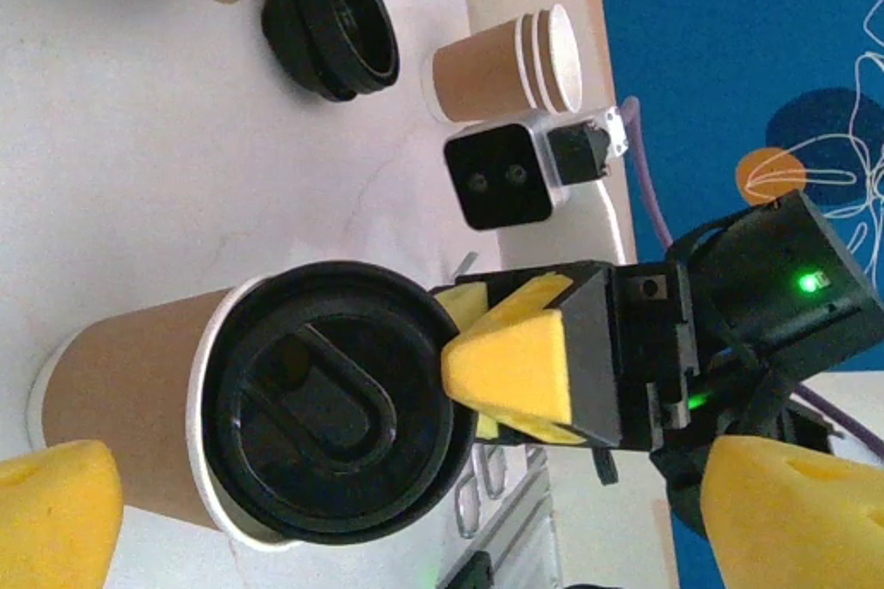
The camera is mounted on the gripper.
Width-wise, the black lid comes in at 7.5 centimeters.
